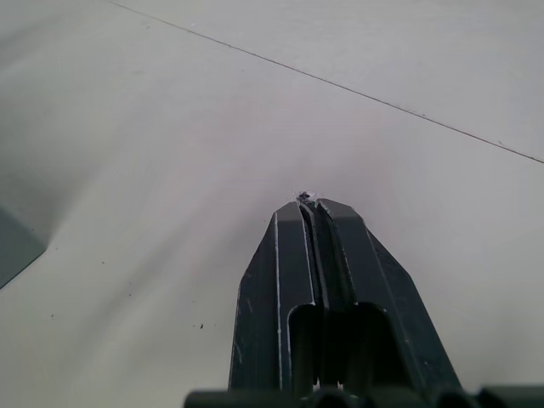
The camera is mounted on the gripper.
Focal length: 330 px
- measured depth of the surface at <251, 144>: 16.3 centimeters
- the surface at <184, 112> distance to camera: 17.9 centimeters
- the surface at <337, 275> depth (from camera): 6.4 centimeters
